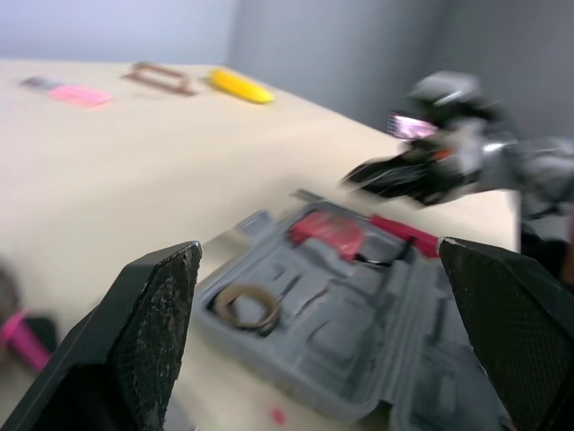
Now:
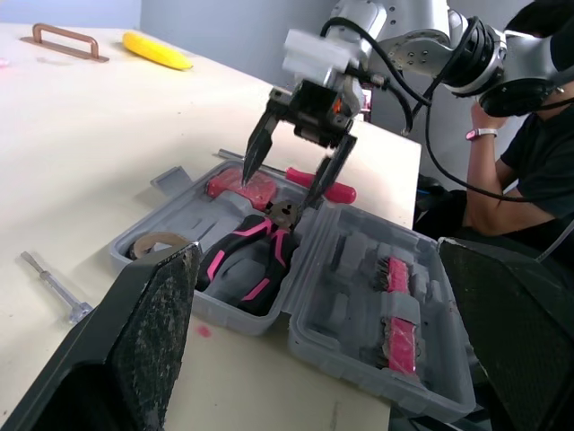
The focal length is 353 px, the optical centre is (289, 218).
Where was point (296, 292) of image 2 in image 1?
[396, 373]
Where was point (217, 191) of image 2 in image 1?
[302, 238]
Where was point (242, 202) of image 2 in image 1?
[328, 251]
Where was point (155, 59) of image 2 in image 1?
[238, 94]
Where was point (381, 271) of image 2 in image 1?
hidden
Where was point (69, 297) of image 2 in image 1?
hidden
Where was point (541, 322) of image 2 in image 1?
on the gripper
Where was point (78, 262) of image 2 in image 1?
hidden
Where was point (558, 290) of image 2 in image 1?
on the gripper
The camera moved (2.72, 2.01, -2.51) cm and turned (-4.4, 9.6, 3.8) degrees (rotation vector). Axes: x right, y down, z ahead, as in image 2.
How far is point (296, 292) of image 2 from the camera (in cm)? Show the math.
Same point in image 1: (396, 373)
Lens distortion: small
Corrected for the turn = (396, 373) rotated by (4.4, -9.6, -3.8) degrees = (340, 332)
Shift in x = 340 − 296 = 44 px
Pixels from centre = 340 − 289 = 51 px
Depth = (focal length × move right − pixels from centre × move ahead) / shift = (353 × 2.72 − 51 × (-2.51)) / 44 = (960.16 − (-128.01)) / 44 = 1088.17 / 44 = 24.7 cm
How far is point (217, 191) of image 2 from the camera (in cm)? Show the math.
Same point in image 1: (302, 238)
Lens distortion: small
Corrected for the turn = (302, 238) rotated by (4.4, -9.6, -3.8) degrees = (243, 212)
Shift in x = 243 − 217 = 26 px
Pixels from centre = 243 − 289 = -46 px
Depth = (focal length × move right − pixels from centre × move ahead) / shift = (353 × 2.72 − (-46) × (-2.51)) / 26 = (960.16 − 115.46) / 26 = 844.7 / 26 = 32.5 cm
